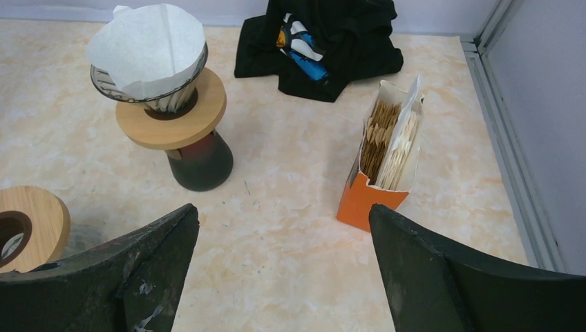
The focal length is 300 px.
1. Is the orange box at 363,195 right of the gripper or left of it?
Right.
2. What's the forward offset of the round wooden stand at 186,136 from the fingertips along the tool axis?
5.6 inches.
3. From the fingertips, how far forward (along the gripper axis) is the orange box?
4.1 inches.
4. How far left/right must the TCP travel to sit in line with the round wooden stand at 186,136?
Left: 4.1 inches.
